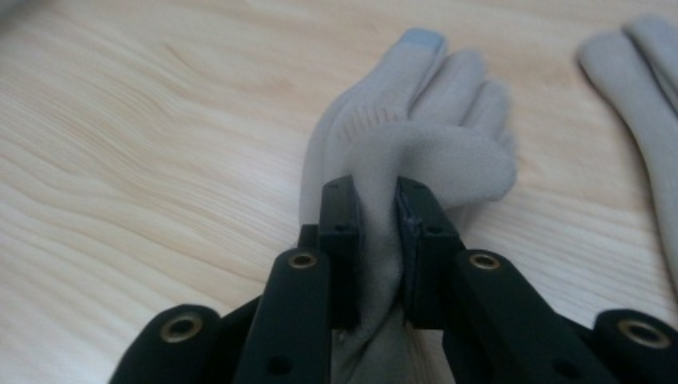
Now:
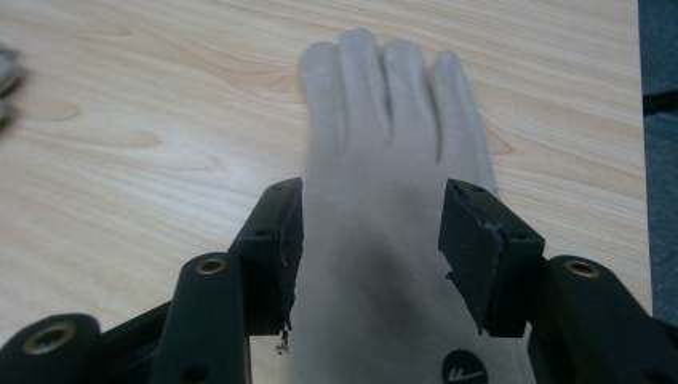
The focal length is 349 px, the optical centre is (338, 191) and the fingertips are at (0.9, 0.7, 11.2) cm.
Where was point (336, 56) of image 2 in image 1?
[635, 44]
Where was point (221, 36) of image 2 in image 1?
[472, 30]
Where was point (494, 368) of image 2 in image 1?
out of view
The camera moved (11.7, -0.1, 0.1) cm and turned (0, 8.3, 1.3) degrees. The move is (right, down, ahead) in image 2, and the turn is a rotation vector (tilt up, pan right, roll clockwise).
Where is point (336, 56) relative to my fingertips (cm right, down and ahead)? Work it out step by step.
In image 1: (635, 44)
Lens distortion: small
With the camera's turn undone = (635, 44) rotated by (0, -8.3, -1.3) degrees = (554, 53)
Parallax in x = 554 - 336 = 218 px
Pixels from centre = 554 - 338 = 216 px
Depth = (focal length · move right - pixels from centre · move ahead) / parallax = (349 · 11.7 - 216 · 0.1) / 218 = (4083.3 - 21.6) / 218 = 4061.7 / 218 = 18.6 cm
Right of the camera = (x - centre x) · depth / focal length = (336 - 338) · 18.6 / 349 = -0.1 cm
Down from the camera = (y - centre y) · depth / focal length = (56 - 191) · 18.6 / 349 = -7.2 cm
From the fingertips = (right, down, depth) - fingertips = (-0.1, -7.2, 18.6) - (0.9, 0.7, 11.2) = (-1.0, -7.9, 7.4) cm
Between the fingers? no
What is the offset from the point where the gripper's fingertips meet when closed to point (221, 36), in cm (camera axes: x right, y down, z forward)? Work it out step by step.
In image 1: (472, 30)
Lens distortion: small
With the camera's turn undone = (472, 30) rotated by (0, -8.3, -1.3) degrees = (413, 35)
Parallax in x = 413 - 221 = 192 px
Pixels from centre = 413 - 338 = 75 px
Depth = (focal length · move right - pixels from centre · move ahead) / parallax = (349 · 11.7 - 75 · 0.1) / 192 = (4083.3 - 7.5) / 192 = 4075.8 / 192 = 21.2 cm
Right of the camera = (x - centre x) · depth / focal length = (221 - 338) · 21.2 / 349 = -7.1 cm
Down from the camera = (y - centre y) · depth / focal length = (36 - 191) · 21.2 / 349 = -9.4 cm
From the fingertips = (right, down, depth) - fingertips = (-7.1, -9.4, 21.2) - (0.9, 0.7, 11.2) = (-8.0, -10.1, 10.0) cm
Between the fingers? no
